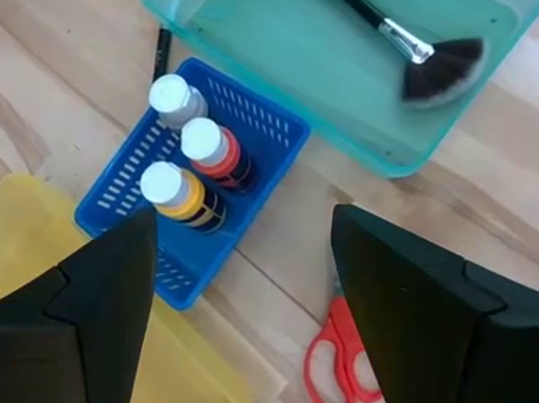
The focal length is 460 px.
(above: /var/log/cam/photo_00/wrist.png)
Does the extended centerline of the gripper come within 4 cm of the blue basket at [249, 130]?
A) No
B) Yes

A)

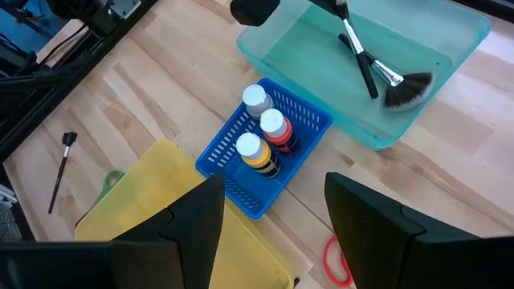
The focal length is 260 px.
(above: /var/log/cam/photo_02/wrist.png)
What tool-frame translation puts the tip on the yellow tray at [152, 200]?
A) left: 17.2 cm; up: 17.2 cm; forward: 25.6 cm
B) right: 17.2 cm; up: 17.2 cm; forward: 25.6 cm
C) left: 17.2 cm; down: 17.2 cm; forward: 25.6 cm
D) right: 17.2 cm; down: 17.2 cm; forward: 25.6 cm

C)

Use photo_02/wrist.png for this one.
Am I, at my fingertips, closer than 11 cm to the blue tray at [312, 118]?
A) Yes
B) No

B)

